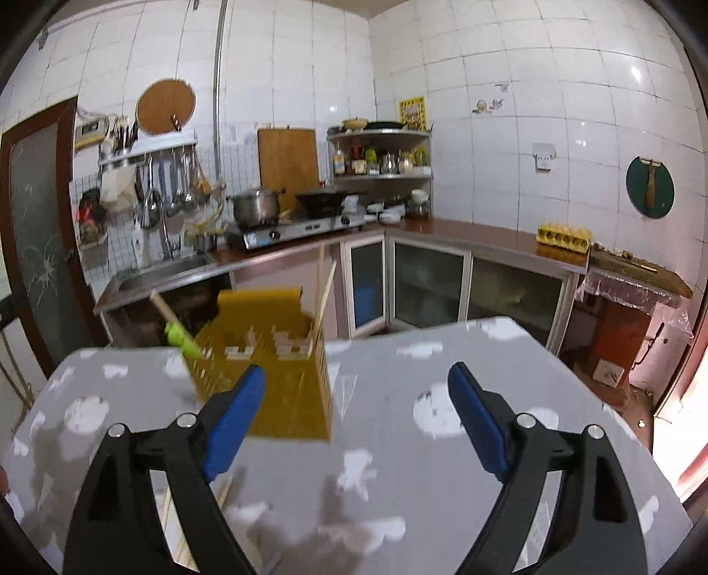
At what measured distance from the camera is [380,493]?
8.76 inches

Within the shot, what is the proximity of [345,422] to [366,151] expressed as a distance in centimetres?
189.4

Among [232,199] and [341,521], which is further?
[232,199]

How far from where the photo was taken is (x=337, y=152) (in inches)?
71.72

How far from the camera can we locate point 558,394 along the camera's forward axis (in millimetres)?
305

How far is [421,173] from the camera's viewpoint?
176.9 cm

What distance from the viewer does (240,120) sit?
1338 millimetres

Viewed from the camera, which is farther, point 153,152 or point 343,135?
point 343,135

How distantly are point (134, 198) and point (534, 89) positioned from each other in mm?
2342

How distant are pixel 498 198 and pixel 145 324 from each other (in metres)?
2.05

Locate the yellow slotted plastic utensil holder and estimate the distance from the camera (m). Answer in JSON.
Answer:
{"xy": [288, 389], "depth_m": 0.262}

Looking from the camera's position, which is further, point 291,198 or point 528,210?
point 291,198

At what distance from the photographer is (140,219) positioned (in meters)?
1.10

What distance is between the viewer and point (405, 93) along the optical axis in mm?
1710

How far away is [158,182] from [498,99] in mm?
2074

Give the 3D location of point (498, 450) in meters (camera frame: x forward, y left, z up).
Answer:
(0.062, -0.042, -0.047)

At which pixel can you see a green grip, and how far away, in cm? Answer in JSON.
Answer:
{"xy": [178, 333], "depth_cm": 23.1}

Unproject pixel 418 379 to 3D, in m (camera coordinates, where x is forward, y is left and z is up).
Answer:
(0.385, -0.094, -0.132)

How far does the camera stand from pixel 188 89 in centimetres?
102.7
